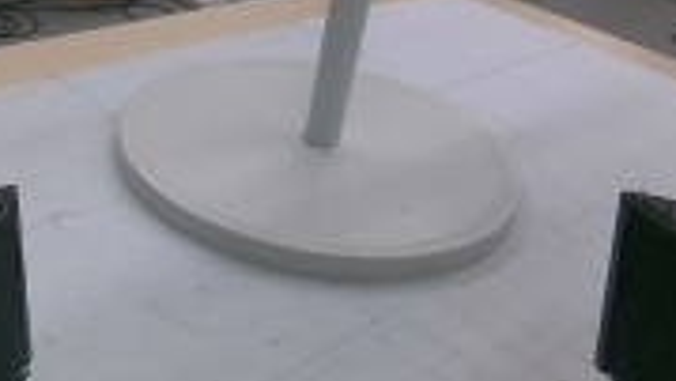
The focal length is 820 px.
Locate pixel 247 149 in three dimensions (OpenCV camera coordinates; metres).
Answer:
(-0.046, -0.021, 0.406)

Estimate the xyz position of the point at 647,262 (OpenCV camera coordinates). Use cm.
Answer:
(3.5, 0.8, 9.8)

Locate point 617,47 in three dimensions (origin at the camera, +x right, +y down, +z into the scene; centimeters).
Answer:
(22.9, -11.9, 71.6)

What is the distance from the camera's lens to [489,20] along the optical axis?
0.686m

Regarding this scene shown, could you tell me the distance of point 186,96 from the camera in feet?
1.453

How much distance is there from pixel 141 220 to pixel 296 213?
0.226ft

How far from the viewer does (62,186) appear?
1.207ft

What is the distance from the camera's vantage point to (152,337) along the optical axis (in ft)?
0.972

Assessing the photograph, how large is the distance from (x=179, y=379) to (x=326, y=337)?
6.2 centimetres

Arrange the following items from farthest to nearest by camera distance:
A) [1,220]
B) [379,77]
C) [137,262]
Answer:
[379,77] → [137,262] → [1,220]

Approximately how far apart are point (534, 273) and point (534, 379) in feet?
0.235

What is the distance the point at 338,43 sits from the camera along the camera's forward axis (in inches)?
15.44

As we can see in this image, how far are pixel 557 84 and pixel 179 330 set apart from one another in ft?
1.216

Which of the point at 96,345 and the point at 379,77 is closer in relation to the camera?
the point at 96,345

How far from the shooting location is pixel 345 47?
39.4 centimetres

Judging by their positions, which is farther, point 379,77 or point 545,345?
point 379,77

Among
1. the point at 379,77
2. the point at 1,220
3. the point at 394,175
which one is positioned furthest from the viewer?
the point at 379,77

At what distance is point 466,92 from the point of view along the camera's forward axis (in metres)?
0.547

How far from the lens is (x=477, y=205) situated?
0.400 meters

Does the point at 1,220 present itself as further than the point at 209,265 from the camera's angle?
No

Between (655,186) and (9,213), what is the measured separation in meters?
0.439

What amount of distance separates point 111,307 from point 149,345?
25mm

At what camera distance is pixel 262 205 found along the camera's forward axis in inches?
14.32
